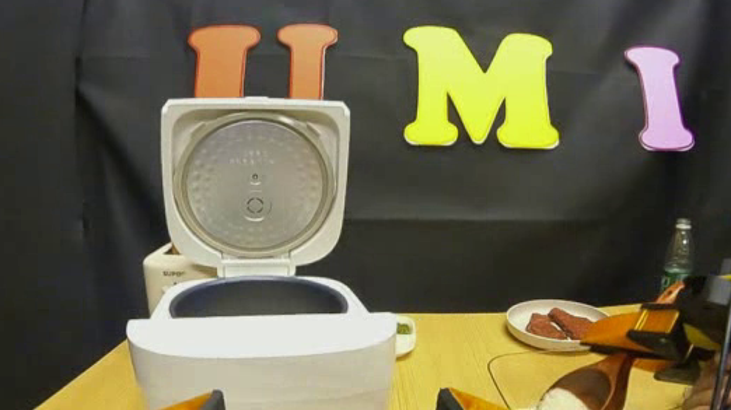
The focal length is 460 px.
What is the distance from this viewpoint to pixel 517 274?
2.864ft

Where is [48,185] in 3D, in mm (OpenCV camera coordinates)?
(-595, -42, 689)

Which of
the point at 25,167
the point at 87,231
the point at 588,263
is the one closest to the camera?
the point at 25,167

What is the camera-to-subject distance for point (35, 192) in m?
0.660

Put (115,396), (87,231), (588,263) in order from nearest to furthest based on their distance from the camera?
(115,396) → (87,231) → (588,263)

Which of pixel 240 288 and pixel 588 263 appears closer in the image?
pixel 240 288

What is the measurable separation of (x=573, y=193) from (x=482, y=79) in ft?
1.068

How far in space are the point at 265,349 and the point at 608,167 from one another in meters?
0.838

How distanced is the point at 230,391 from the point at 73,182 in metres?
0.708

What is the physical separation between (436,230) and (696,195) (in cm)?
62.4

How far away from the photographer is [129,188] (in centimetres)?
81.0

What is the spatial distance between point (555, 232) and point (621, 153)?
0.810 ft

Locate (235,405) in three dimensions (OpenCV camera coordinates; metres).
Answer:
(-0.090, 0.159, 0.275)

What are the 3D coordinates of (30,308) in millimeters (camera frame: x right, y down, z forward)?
(-614, 218, 632)

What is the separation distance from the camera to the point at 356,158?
2.776 ft

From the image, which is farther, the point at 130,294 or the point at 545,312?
the point at 130,294

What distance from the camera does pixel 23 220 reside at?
0.632 meters

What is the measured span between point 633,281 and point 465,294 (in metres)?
0.399

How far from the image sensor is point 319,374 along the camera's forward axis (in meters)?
0.288

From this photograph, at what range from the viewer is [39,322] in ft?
2.126

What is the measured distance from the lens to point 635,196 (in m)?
0.850

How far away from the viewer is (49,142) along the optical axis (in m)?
0.687

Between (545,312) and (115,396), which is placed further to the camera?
(545,312)
